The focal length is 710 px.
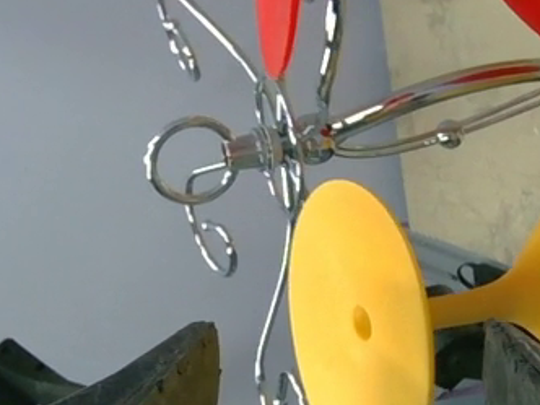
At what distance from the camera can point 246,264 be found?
896mm

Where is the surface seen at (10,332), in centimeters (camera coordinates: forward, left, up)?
(83.7, 29.0, -14.8)

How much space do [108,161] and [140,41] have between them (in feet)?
0.465

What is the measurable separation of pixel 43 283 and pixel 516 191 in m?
0.535

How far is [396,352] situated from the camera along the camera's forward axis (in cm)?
15.7

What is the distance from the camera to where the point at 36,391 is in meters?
0.498

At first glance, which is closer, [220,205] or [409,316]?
[409,316]

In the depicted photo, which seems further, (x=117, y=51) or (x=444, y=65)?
(x=117, y=51)

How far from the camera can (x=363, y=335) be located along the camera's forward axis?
172 mm

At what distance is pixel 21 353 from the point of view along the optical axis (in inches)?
20.44

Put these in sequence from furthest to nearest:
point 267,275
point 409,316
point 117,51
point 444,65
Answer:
point 267,275 > point 117,51 > point 444,65 > point 409,316

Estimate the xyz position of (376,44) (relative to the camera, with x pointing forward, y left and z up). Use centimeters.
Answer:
(88.2, -13.6, 19.8)

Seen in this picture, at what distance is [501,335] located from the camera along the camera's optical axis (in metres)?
0.126

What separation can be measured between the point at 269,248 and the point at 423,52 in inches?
12.09

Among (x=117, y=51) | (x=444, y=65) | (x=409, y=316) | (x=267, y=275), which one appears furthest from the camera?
(x=267, y=275)

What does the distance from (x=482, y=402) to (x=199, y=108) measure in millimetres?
486

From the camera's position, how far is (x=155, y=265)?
867mm

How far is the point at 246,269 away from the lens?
897 mm

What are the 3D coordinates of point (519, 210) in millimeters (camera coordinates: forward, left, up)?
(666, -244, -8)

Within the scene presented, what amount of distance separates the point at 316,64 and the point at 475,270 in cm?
31.8

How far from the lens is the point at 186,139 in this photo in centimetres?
85.6

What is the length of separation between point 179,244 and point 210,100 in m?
0.177

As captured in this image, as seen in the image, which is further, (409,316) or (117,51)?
(117,51)
